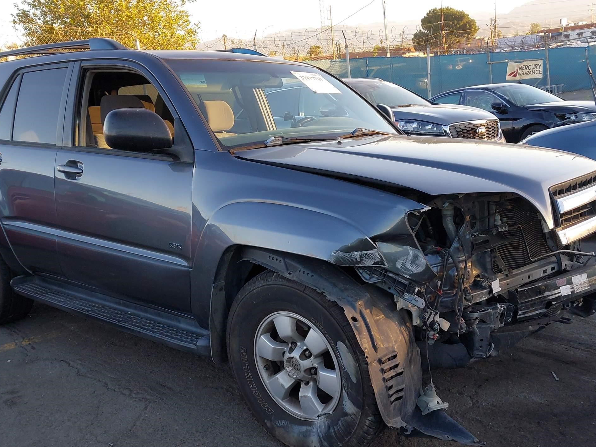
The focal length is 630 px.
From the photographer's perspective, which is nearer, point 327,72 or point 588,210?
point 588,210

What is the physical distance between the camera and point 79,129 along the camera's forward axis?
399 centimetres

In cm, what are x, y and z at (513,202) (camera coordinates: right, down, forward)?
(105, -10, 310)

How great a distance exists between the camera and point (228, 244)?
3010 millimetres

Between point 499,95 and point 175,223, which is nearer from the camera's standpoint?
point 175,223

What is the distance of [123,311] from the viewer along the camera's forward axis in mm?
3746

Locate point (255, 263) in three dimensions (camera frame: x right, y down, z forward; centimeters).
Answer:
(-20, 19, 299)

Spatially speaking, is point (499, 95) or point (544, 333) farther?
point (499, 95)

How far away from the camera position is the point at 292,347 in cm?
294

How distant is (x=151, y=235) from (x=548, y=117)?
9757mm

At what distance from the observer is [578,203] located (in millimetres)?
3051

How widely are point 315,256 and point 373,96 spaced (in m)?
7.76

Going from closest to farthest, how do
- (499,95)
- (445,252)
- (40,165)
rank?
(445,252)
(40,165)
(499,95)

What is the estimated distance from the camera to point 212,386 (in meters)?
3.78

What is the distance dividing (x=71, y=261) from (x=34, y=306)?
1649 millimetres

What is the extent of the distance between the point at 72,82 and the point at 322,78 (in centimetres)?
168

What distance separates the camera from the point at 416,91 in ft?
84.7

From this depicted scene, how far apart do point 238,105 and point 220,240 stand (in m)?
1.03

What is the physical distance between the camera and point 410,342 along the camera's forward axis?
273cm

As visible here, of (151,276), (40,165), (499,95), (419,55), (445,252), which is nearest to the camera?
(445,252)

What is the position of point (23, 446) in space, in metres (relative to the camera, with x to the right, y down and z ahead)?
(-1.42, 1.15, 3.22)

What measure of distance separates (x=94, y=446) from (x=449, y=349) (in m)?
1.84

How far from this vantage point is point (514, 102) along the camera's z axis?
1199 cm
